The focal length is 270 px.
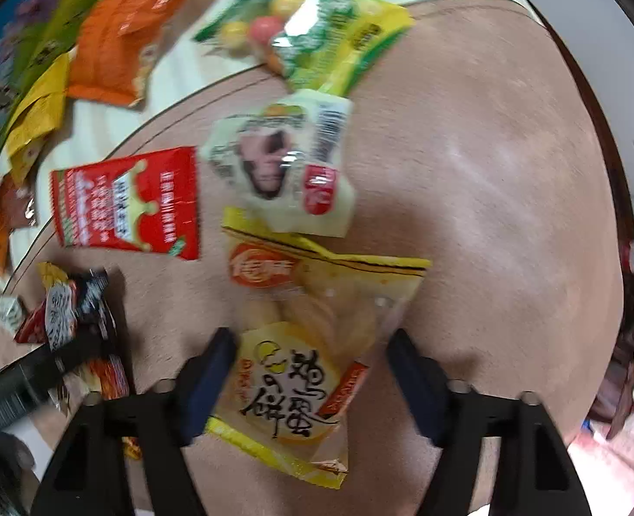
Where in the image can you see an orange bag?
(121,45)

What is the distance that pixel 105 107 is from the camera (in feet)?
0.298

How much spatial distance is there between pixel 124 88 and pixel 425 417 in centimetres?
18.0

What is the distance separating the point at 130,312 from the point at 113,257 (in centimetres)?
3.2

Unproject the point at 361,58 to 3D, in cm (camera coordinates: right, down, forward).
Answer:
(1.6, -7.1, 7.5)

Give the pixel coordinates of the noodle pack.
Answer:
[65, 311]

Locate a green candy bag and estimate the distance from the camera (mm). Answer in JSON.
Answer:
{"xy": [321, 32], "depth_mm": 73}

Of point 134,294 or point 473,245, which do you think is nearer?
point 473,245

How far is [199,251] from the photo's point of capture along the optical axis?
0.358ft

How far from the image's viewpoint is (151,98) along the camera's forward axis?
0.300 ft

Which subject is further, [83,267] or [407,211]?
[83,267]

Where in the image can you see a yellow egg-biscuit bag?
(312,358)

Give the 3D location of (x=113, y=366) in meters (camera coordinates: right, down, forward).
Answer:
(-0.116, 0.062, 0.112)

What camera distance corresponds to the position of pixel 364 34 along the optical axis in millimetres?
72

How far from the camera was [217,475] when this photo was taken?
11.8 cm

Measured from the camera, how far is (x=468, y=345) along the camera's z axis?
84 mm

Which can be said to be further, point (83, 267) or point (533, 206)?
point (83, 267)

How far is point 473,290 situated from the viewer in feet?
0.270

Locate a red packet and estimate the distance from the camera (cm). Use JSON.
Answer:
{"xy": [126, 204], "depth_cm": 10.2}

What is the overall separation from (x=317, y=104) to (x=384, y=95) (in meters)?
0.024

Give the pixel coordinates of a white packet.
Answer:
(286, 167)

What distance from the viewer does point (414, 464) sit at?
3.80 inches

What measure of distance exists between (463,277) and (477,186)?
0.032 meters
